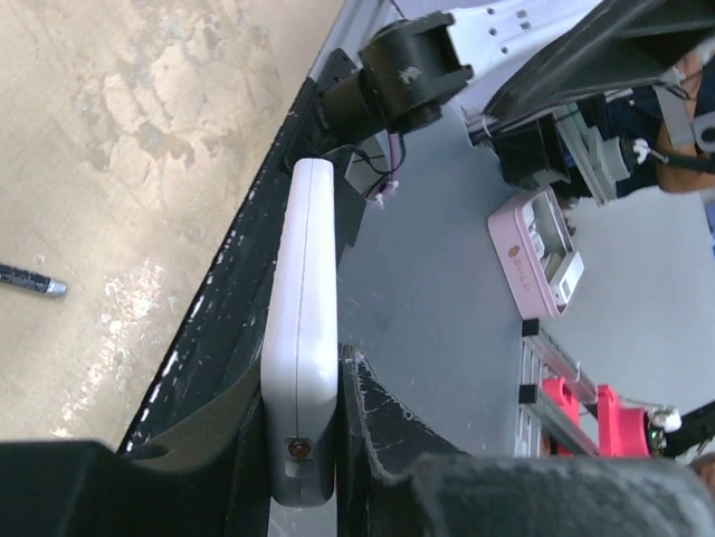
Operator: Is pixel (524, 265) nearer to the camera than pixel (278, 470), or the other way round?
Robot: The closer one is pixel (278, 470).
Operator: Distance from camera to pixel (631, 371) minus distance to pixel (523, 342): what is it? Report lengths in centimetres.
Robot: It's 162.2 centimetres farther away.
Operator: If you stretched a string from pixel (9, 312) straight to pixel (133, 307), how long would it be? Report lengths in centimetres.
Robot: Around 7.1 centimetres.
